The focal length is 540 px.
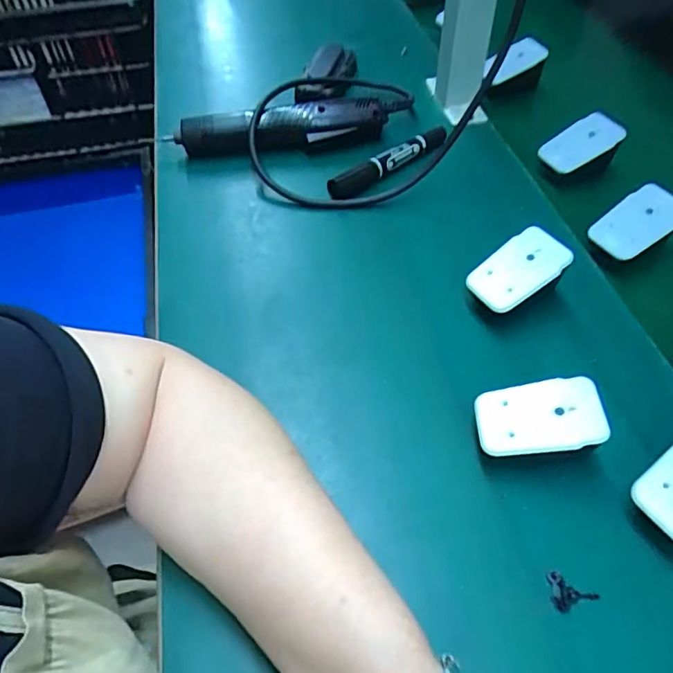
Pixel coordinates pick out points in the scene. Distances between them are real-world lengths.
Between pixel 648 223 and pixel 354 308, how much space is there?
0.786 feet

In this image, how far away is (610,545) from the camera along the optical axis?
298 mm

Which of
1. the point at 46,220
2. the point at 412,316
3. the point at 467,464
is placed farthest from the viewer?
the point at 46,220

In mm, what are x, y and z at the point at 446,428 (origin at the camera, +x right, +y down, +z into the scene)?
(71, 60, 355)

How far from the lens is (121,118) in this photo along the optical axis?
0.863m

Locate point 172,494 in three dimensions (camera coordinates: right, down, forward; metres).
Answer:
(-0.076, 0.073, 0.252)

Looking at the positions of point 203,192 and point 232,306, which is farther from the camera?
point 203,192

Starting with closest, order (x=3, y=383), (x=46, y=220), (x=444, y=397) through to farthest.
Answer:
(x=3, y=383) → (x=444, y=397) → (x=46, y=220)

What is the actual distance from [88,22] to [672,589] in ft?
2.897

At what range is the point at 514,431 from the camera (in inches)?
12.37

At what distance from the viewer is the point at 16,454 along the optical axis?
205mm

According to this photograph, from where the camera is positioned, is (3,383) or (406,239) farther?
(406,239)

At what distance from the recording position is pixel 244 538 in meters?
0.233

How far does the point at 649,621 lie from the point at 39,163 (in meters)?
0.991

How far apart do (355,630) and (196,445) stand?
10.4 centimetres

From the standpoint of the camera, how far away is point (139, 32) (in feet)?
2.500

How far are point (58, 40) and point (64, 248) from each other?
34.5 centimetres

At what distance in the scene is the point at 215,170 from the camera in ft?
1.735

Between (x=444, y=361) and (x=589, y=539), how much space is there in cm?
14.4

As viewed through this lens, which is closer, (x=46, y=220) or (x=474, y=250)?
(x=474, y=250)

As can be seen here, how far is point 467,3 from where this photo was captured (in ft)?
1.633

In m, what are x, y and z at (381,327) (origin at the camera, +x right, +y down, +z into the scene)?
(0.034, -0.007, 0.409)

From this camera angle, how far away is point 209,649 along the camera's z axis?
0.272 metres
